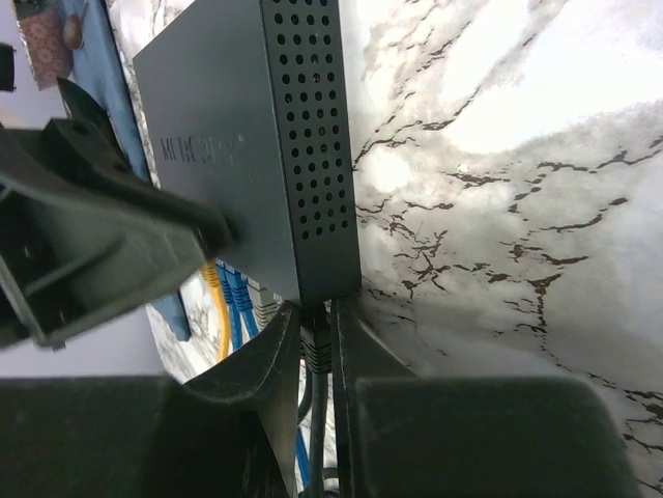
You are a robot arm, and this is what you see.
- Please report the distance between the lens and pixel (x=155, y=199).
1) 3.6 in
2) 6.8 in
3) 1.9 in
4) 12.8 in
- 2
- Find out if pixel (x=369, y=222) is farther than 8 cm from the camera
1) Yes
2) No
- 1
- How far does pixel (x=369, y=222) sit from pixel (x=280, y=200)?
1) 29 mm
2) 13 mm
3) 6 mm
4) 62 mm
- 1
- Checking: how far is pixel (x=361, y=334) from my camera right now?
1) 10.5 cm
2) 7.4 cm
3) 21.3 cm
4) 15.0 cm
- 1
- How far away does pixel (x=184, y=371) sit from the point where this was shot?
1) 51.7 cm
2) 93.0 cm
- 1
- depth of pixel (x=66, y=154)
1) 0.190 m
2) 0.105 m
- 1
